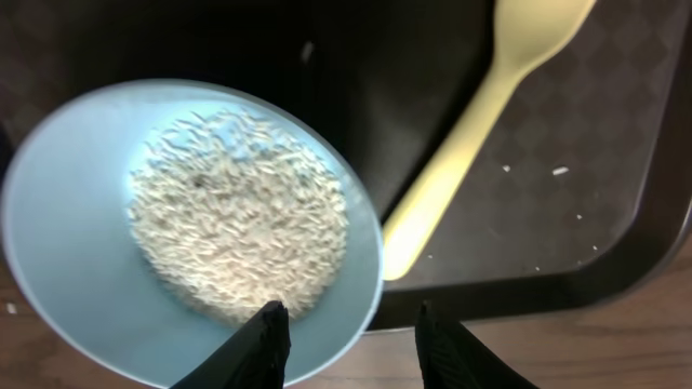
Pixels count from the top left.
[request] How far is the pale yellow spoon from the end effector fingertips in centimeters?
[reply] approximately 12 cm
